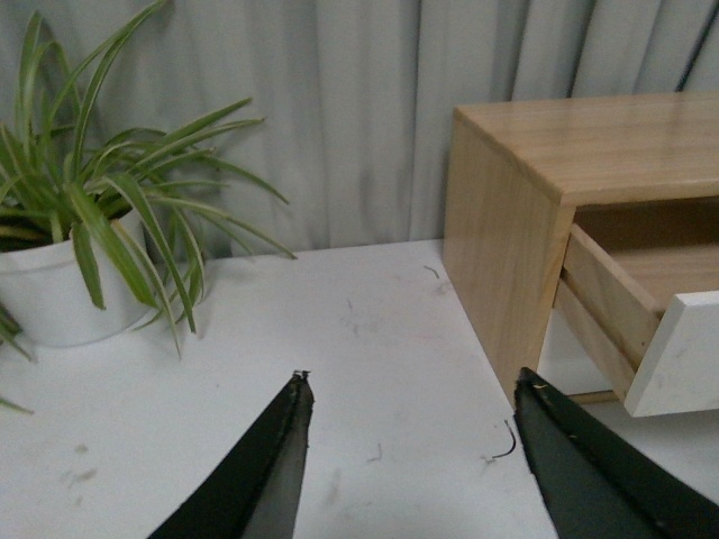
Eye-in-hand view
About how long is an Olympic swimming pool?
50 metres

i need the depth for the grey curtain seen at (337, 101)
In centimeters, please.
53.8

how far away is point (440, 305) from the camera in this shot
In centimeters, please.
54.0

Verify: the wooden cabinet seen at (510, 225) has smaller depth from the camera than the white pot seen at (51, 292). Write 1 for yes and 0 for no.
1

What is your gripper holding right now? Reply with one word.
Nothing

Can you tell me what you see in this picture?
I see a white surface with dark marks on it, a leafy green plant in a white pot on the left, a wooden cabinet with an open white-fronted drawer on the right, and a grey curtain behind them.

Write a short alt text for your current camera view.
Robot gripper fingers above a scuffed white tabletop with a potted plant and a small wooden cabinet.

